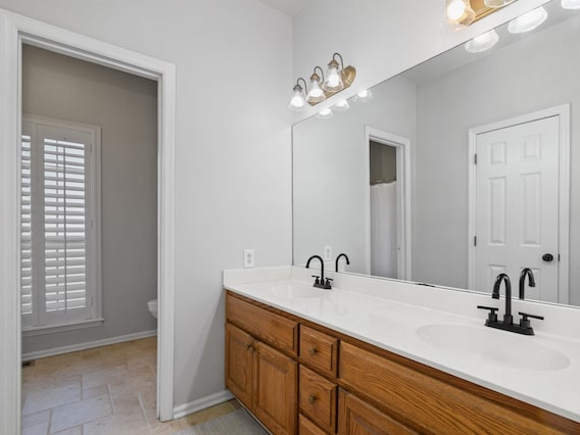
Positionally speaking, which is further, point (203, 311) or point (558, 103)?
point (203, 311)

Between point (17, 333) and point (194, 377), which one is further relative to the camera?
point (194, 377)

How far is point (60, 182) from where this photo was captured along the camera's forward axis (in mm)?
2954

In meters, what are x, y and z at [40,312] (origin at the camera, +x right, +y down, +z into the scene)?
(-2.21, 0.85, 2.86)

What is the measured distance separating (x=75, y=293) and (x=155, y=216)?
1.02m

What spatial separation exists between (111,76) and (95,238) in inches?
64.3

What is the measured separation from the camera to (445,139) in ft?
4.94

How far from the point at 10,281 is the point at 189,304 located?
2.87 feet

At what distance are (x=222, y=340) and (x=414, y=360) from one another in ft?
5.01

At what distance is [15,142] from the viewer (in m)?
1.57

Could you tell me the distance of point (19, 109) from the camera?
160 cm

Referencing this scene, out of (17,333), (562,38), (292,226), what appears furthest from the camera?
(292,226)

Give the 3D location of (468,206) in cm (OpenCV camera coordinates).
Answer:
(81, -5, 140)

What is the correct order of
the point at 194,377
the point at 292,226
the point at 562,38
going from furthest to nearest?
the point at 292,226 > the point at 194,377 > the point at 562,38

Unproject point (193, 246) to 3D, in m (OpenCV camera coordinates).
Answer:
(-0.62, 0.19, 2.03)

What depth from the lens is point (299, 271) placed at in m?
2.34

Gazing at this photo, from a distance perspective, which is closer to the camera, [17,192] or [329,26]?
[17,192]

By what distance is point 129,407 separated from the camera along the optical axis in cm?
207

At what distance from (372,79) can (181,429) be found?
2330 mm

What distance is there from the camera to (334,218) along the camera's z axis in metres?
2.15

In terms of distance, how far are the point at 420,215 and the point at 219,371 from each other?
5.36 feet

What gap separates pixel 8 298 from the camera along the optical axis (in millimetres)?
1542

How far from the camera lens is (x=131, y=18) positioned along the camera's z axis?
1839mm
